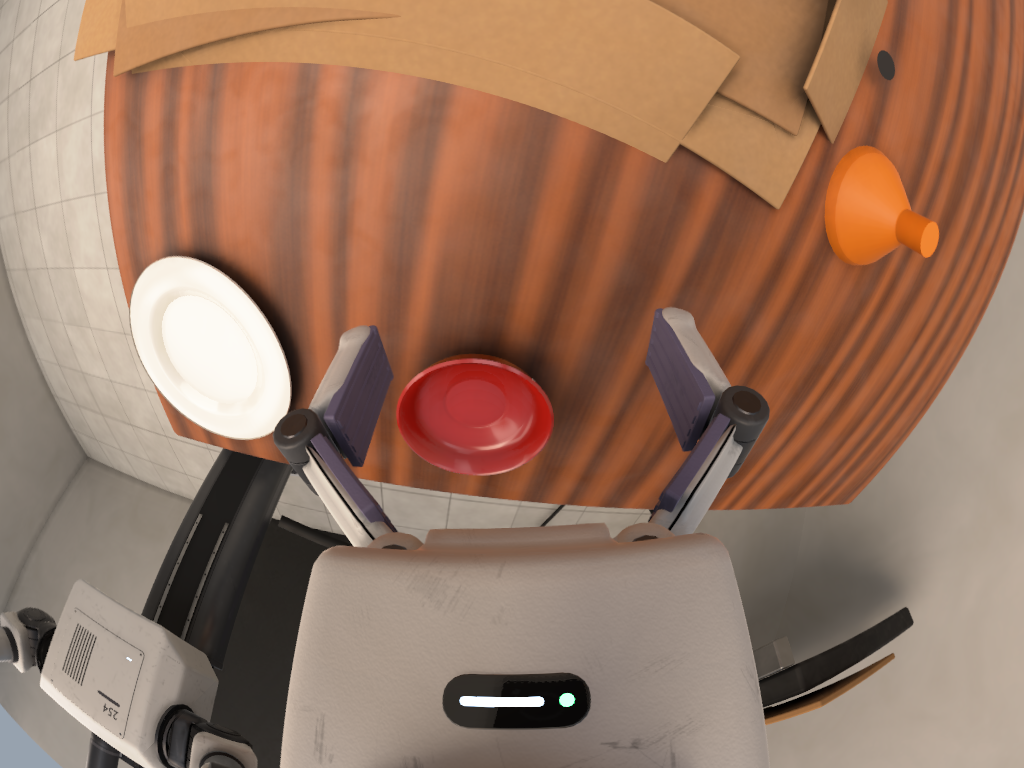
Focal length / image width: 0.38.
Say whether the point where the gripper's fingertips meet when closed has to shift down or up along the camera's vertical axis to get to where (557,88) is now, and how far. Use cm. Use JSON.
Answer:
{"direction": "up", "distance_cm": 13.8}

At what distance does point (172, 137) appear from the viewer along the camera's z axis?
14.9 centimetres

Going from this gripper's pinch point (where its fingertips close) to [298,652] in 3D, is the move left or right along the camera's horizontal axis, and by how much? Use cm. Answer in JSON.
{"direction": "left", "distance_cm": 3.4}

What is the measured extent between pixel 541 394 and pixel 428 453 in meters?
0.102

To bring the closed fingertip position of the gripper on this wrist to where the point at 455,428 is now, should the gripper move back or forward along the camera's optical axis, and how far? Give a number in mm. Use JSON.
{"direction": "forward", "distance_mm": 160}

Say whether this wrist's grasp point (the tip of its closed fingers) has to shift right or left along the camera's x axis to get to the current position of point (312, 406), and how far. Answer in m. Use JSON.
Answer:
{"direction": "left", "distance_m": 0.059}

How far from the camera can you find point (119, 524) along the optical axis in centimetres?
135.4

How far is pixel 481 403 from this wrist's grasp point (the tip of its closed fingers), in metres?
0.153

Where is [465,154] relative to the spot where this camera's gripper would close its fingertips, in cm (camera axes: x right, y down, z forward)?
(-2.7, -11.1, 5.0)

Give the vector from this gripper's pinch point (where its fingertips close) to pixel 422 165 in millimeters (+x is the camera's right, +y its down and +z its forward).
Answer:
(-52, -107, 52)

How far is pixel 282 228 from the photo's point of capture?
0.666 ft

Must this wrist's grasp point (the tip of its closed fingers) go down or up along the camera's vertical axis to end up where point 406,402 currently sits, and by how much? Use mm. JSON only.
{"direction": "down", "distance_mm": 28}

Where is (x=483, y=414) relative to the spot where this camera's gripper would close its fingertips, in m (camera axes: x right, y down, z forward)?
(-0.023, 0.038, 0.155)

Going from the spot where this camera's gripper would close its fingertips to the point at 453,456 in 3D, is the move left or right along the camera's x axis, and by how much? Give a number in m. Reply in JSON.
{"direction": "left", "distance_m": 0.048}

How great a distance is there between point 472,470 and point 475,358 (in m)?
0.105

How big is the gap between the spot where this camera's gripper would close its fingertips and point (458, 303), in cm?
11.8

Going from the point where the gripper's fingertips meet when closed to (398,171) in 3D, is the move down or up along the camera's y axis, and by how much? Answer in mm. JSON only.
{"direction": "up", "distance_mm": 105}

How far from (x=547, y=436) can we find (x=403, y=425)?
10.3 centimetres

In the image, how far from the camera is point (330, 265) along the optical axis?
221 mm

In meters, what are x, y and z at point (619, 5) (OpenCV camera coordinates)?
(0.050, -0.177, 0.113)
